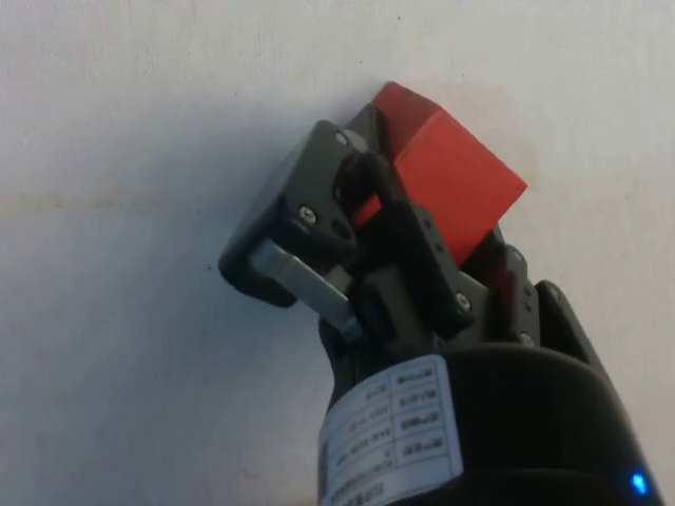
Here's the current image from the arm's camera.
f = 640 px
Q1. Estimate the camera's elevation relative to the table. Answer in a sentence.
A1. The lens's height over the table is 248 mm.

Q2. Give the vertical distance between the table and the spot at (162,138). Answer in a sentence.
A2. The spot at (162,138) is 0 mm above the table.

